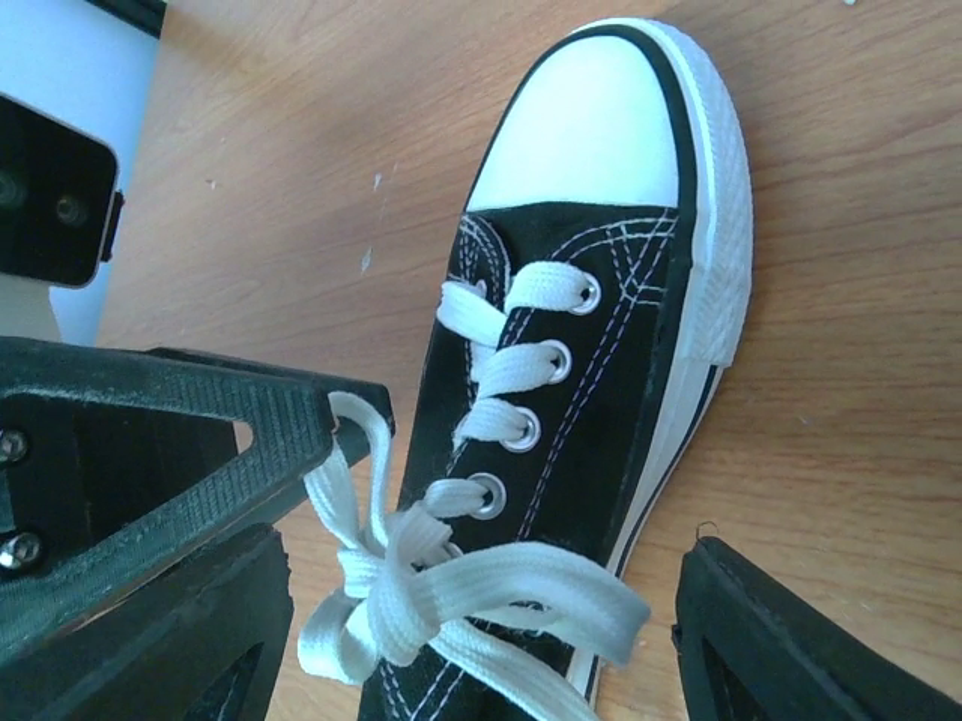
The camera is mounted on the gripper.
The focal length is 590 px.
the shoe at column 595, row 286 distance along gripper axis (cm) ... 6
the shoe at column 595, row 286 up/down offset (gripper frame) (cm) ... up: 3
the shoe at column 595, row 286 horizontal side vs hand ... right
